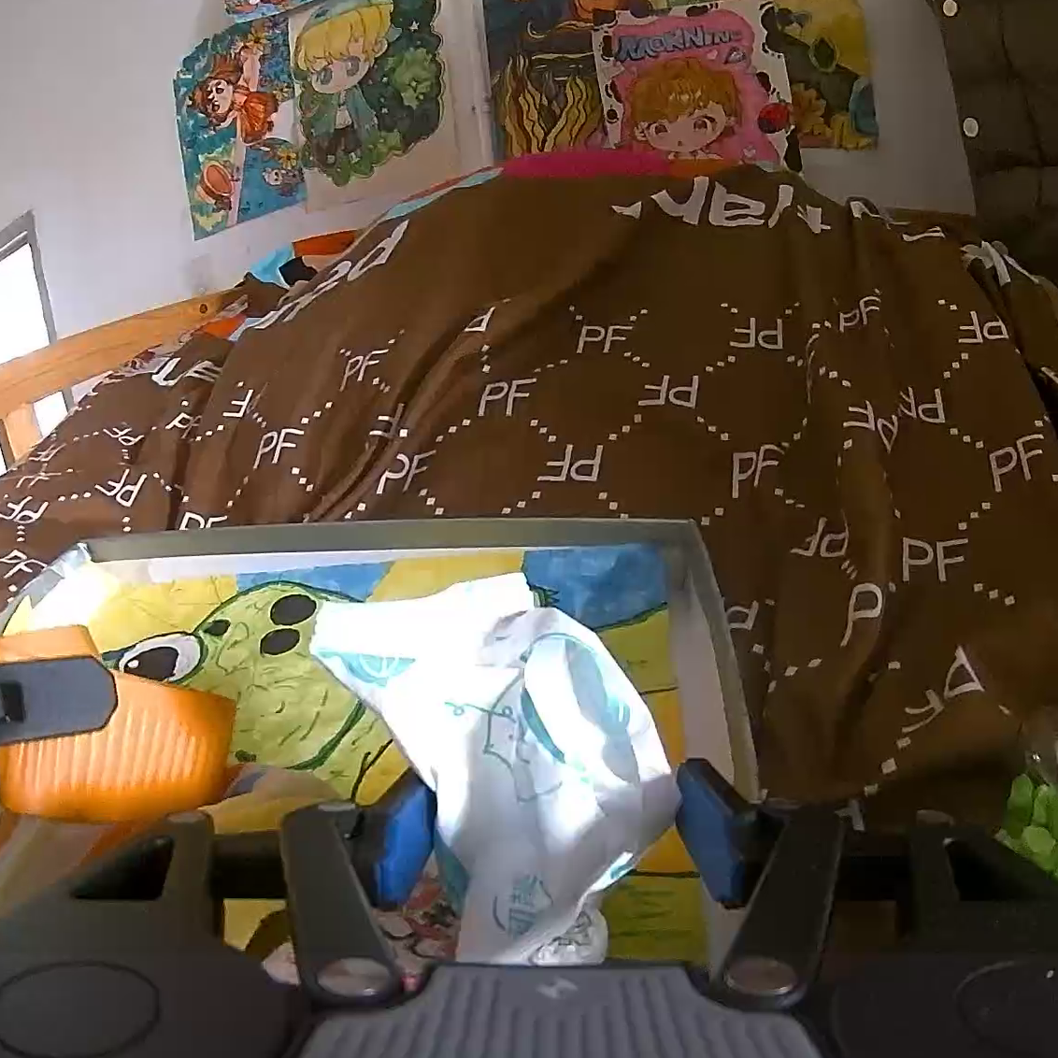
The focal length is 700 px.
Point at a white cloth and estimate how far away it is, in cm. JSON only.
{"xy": [506, 703], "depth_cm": 12.4}
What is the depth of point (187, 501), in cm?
40.5
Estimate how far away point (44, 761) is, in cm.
13.3
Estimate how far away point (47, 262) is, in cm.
102.0
